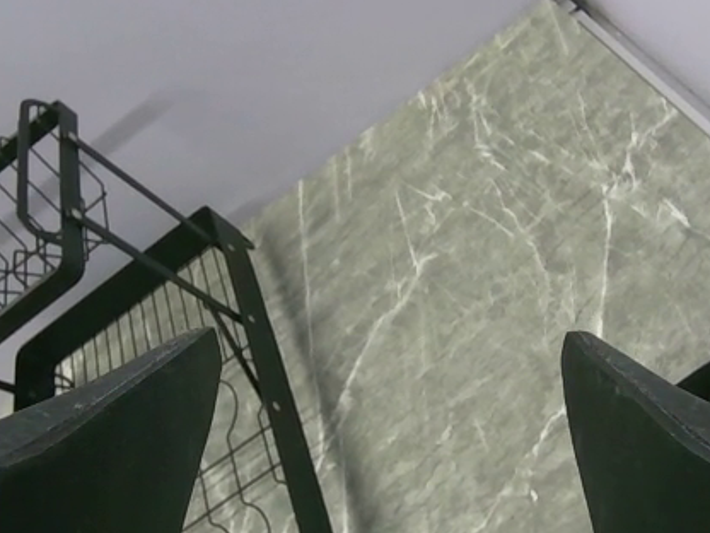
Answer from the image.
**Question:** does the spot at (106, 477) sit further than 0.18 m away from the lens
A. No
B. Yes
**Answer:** A

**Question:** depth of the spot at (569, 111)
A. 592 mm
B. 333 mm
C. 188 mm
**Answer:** A

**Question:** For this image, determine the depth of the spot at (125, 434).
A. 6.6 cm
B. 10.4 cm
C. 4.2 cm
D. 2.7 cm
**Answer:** B

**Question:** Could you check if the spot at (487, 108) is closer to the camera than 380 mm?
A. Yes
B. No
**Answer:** B

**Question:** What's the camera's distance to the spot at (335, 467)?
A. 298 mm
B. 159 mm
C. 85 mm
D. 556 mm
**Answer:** D

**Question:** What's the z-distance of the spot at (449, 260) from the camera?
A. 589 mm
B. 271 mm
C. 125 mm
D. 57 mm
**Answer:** A

